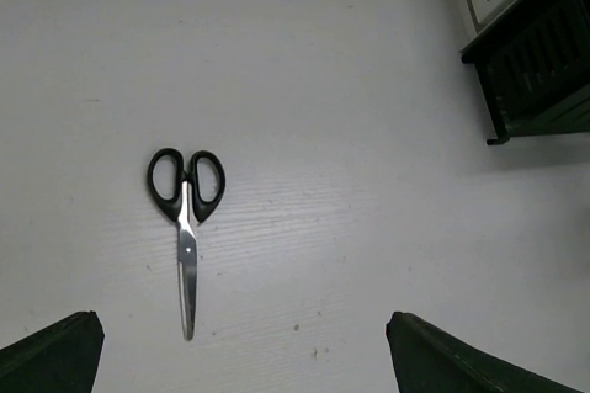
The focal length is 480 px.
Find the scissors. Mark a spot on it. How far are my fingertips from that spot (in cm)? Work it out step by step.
Where the fingertips would meet: at (244, 322), depth ~ 14.9 cm
Scissors: at (187, 201), depth ~ 39.7 cm
Ahead = object depth - fingertip depth = 39.7 - 14.9 = 24.8 cm
Right of the fingertips ~ -5.6 cm
Down from the fingertips ~ -7.2 cm
Distance = sqrt(ahead**2 + right**2 + down**2) = sqrt(24.8**2 + (-5.6)**2 + (-7.2)**2) = 26.4 cm
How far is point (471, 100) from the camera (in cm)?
52.3
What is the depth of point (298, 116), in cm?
45.2
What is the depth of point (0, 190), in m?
0.359
